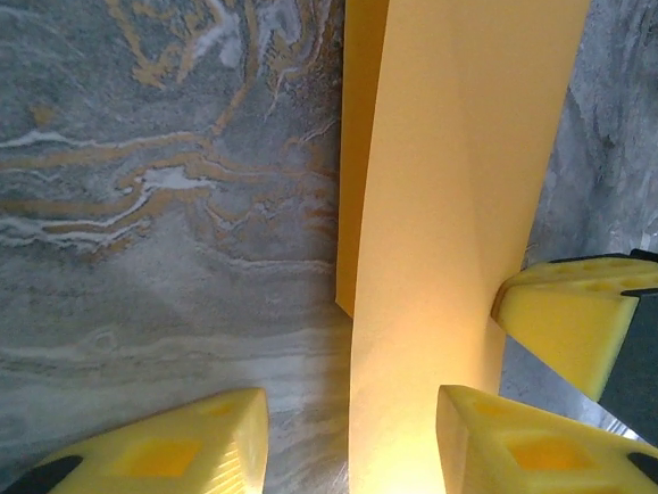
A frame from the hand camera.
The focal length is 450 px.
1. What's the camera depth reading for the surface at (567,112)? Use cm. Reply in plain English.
The range from the camera to the surface at (567,112) is 15.8 cm.
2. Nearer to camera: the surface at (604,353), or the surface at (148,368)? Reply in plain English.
Looking at the surface at (604,353) and the surface at (148,368), what sits nearer the lens is the surface at (148,368).
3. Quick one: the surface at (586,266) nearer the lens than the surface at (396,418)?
no
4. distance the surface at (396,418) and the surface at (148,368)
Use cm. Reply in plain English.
The straight-line distance between the surface at (396,418) and the surface at (148,368) is 8.0 cm.
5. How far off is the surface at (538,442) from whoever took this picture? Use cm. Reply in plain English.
Along the camera's viewing axis, the surface at (538,442) is 7.0 cm out.
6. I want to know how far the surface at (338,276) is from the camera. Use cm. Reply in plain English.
In camera coordinates, the surface at (338,276) has a depth of 10.2 cm.
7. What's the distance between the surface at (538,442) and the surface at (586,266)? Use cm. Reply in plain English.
A straight line from the surface at (538,442) to the surface at (586,266) would be 12.2 cm long.
